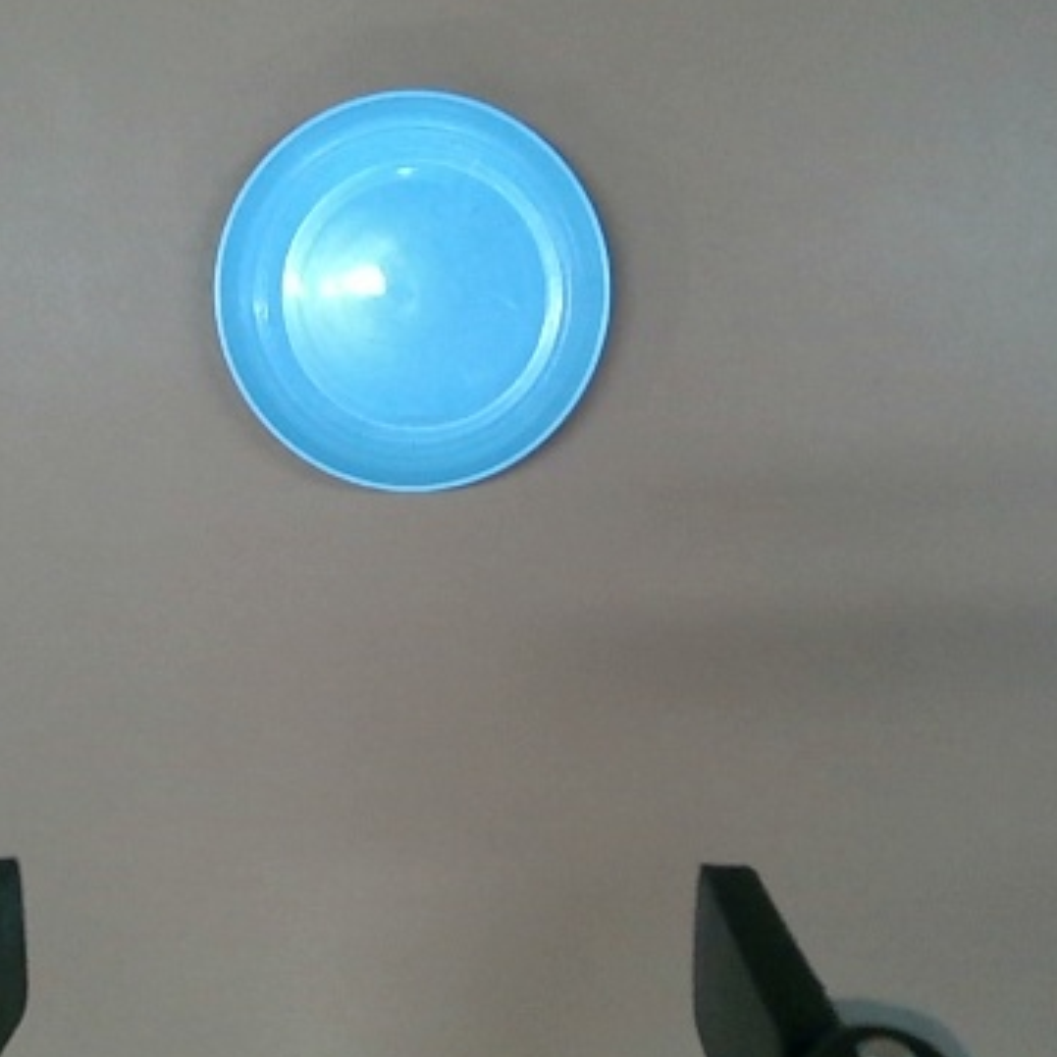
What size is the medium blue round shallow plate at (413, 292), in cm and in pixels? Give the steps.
Real size ~ 19.9 cm
Edges: (412, 92), (412, 490)
Size in the image = 490 - 92 = 398 px
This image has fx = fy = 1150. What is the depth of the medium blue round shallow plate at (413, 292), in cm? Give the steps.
Depth = focal length * real size / size in the image = 1150 * 19.9 / 398 = 57.5 cm
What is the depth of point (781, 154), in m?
0.584
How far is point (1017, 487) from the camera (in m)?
0.600
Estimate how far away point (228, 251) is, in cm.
57.7
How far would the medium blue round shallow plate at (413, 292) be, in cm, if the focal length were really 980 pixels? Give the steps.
Depth = focal length * real size / size in the image = 980 * 19.9 / 398 = 49.0 cm
